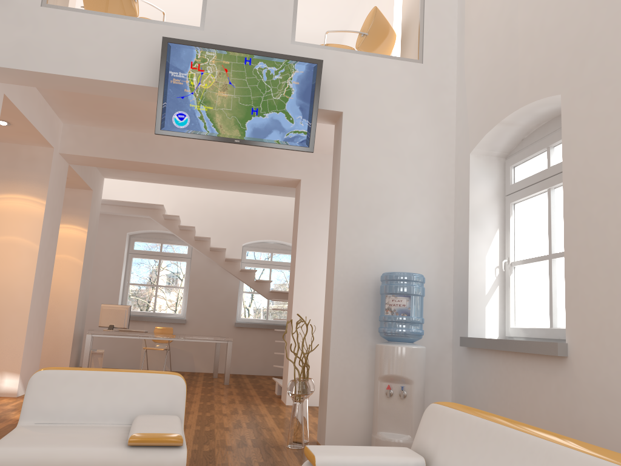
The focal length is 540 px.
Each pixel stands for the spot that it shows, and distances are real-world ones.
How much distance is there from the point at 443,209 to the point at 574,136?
1.74 m

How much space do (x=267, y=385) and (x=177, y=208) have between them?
13.6 ft

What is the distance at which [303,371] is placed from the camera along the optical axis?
484cm

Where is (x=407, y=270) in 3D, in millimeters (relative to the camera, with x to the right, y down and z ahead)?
(883, 344, 4878)

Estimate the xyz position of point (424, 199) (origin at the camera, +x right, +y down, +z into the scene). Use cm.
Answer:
(107, -31, 502)

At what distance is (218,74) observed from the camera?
4.64 m

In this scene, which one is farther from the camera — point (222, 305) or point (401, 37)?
point (222, 305)

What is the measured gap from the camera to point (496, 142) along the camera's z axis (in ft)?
15.3

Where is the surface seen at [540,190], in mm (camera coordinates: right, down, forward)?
(1827, -339, 4269)

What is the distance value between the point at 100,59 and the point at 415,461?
13.4 feet

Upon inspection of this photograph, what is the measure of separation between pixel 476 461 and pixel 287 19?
165 inches

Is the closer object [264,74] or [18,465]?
[18,465]

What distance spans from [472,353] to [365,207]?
1552mm

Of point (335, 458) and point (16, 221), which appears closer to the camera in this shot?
point (335, 458)

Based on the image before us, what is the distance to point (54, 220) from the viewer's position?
698 centimetres

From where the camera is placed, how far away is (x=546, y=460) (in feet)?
6.05

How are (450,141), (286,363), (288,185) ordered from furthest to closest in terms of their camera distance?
1. (288,185)
2. (286,363)
3. (450,141)

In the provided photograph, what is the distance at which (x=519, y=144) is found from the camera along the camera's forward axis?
468 centimetres

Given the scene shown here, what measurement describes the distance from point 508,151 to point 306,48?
2.08 meters

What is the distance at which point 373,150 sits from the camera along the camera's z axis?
5.01 m

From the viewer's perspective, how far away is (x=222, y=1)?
4.98m

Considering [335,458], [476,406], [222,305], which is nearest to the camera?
[335,458]

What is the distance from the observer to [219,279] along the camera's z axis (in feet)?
35.7
